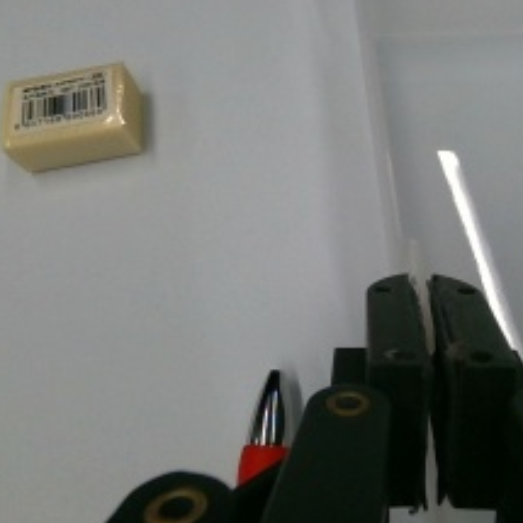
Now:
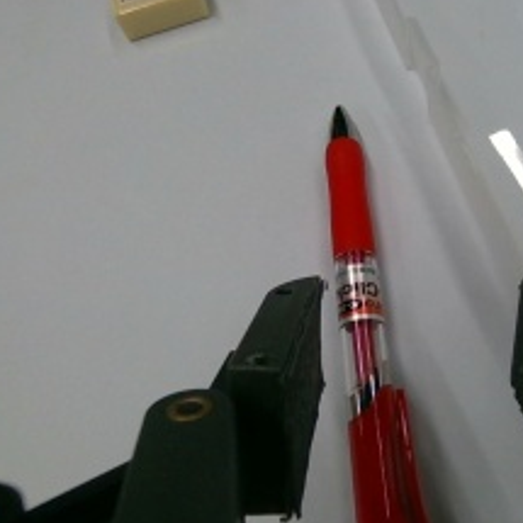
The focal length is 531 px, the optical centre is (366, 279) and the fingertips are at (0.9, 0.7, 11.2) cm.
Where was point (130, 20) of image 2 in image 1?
[23, 154]
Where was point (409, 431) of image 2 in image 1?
out of view
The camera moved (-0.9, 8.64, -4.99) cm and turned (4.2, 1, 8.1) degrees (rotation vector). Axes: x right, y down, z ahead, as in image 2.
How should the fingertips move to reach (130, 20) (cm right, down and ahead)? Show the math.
Match in image 1: (23, 154)
Lens distortion: small
With the camera's turn undone = (23, 154) rotated by (-4.2, -1, -8.1) degrees = (2, 243)
Disparity in y = 243 − 20 = 223 px
Pixels from centre = 243 − 279 = -36 px
Depth = (focal length × move down − pixels from centre × move ahead) ÷ disparity = (531 × 8.64 − (-36) × (-4.99)) ÷ 223 = (4587.84 − 179.64) ÷ 223 = 4408.2 ÷ 223 = 19.8 cm
Right of the camera ≈ -8.9 cm
Down from the camera ≈ -9.8 cm
Offset = (right, down, depth) − fingertips = (-8.9, -9.8, 19.8) − (0.9, 0.7, 11.2) = (-9.8, -10.5, 8.6) cm
If I closed now, would that point be between the fingertips? no
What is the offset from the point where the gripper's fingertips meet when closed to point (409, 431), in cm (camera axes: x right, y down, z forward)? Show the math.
Match in image 1: out of view, so can't triangulate
Depth ≈ 12.6 cm
Right of the camera = (x − centre x) × depth ÷ focal length = (409 − 366) × 12.6 ÷ 531 = 1.0 cm
Down from the camera = (y − centre y) × depth ÷ focal length = (431 − 279) × 12.6 ÷ 531 = 3.6 cm
Offset = (right, down, depth) − fingertips = (1.0, 3.6, 12.6) − (0.9, 0.7, 11.2) = (0.1, 2.9, 1.4) cm
If I closed now, would that point be between the fingertips? no
